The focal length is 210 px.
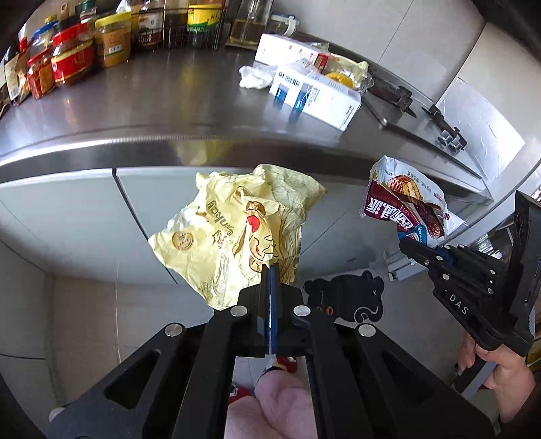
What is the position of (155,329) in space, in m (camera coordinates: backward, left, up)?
(-0.675, 0.477, -0.465)

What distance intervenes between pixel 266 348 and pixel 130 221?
13.26 inches

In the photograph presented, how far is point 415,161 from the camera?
0.875ft

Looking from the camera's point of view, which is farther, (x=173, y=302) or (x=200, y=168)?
(x=173, y=302)

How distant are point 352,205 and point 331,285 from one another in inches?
29.48

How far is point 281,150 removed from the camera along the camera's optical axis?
0.19 m

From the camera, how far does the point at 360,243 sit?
0.62m

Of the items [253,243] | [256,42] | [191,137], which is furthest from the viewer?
[256,42]

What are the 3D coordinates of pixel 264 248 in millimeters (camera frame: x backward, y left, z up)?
(-121, 3, -18)

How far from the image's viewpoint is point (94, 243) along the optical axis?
0.35 metres

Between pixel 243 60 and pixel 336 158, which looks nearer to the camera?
pixel 336 158

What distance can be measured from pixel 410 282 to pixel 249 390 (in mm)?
1201

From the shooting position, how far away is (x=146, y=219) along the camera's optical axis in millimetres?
302

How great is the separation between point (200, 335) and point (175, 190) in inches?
8.82

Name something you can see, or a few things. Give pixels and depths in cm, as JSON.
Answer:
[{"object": "black cat-shaped mat", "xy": [348, 297], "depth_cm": 98.2}, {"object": "steel counter", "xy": [152, 101], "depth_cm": 17.6}, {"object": "crumpled tissue", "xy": [254, 77], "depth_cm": 21.5}, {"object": "crumpled yellow wrapper", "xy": [233, 230], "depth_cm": 14.0}]

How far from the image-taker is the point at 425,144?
0.34 meters

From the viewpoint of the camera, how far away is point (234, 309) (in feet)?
0.26

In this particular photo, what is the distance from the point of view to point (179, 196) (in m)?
0.27
